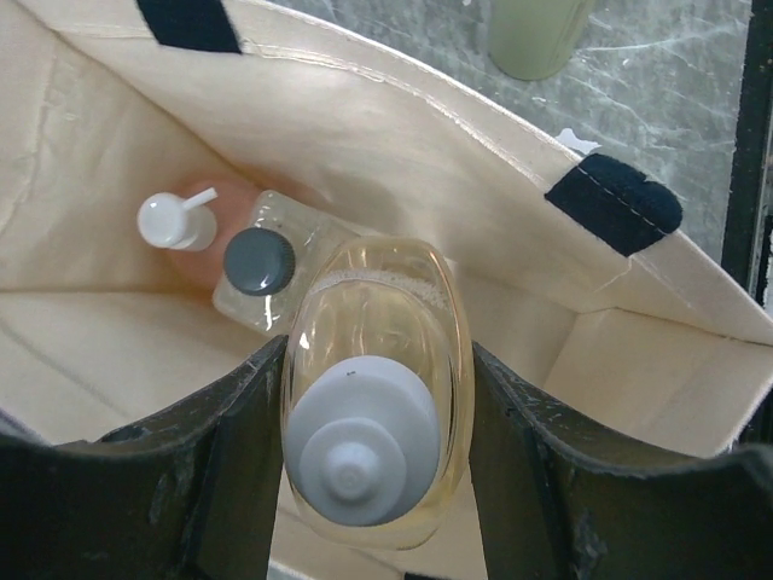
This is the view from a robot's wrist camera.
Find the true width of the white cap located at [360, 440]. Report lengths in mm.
Maybe 34 mm.
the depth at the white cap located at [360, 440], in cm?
The white cap located at [360, 440] sits about 9.0 cm away.
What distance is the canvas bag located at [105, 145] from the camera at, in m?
Depth: 0.245 m.
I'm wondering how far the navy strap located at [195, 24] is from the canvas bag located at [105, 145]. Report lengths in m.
I get 0.097 m.
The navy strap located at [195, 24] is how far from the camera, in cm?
Somewhere near 18.5 cm.
